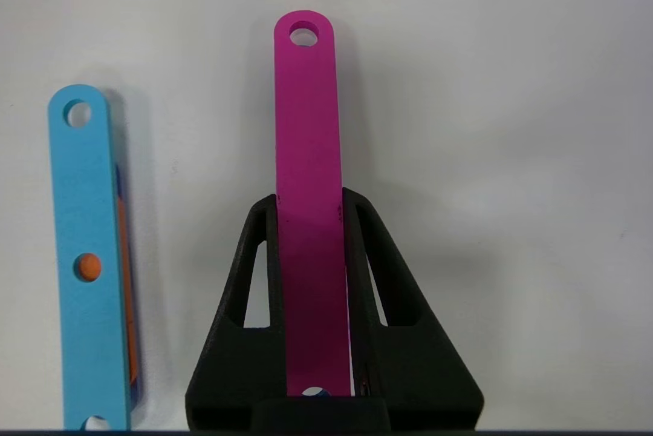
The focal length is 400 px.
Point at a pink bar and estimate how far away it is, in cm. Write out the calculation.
Pixel: (309, 152)
Edges: (276, 205), (342, 202)
Size in pixels = √((342 - 276)² + (205 - 202)²) = 66 px
True size ≈ 2.0 cm
Depth = focal length × true size / size in pixels = 400 × 2.0 / 66 = 12.1 cm
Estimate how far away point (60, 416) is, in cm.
13.1
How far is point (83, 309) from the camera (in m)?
0.123
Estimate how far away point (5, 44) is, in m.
0.143
